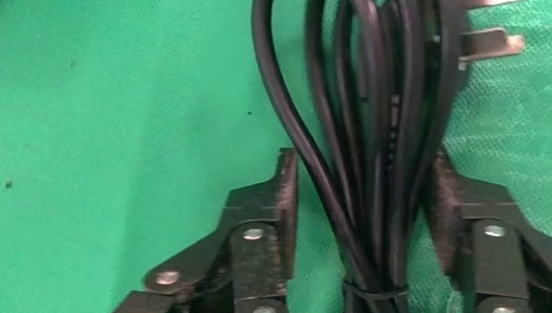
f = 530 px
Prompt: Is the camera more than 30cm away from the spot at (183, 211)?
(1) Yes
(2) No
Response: 2

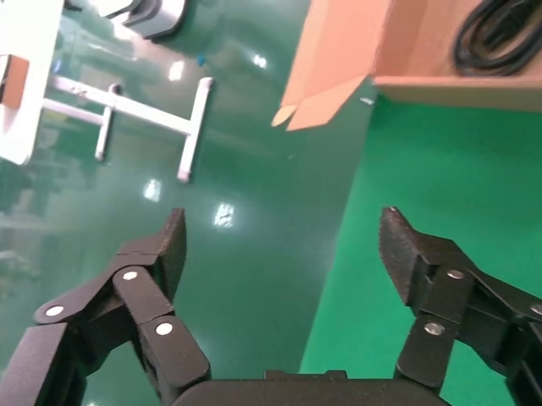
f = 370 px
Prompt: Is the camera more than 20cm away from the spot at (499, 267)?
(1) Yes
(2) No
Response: 1

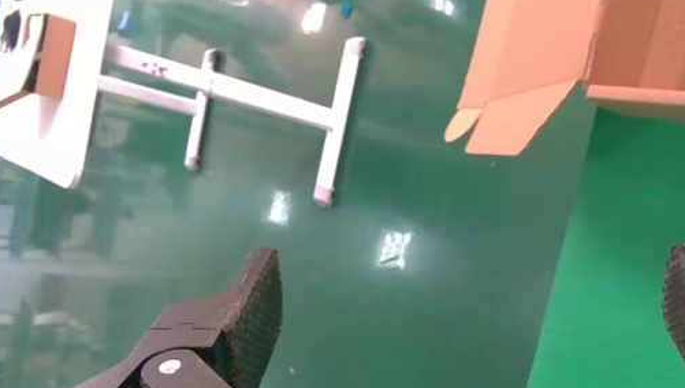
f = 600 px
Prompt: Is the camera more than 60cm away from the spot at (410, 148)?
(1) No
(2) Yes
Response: 2

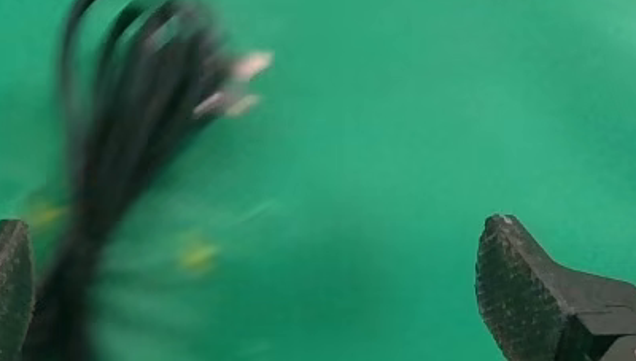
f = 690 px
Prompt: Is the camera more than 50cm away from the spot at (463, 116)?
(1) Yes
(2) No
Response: 2

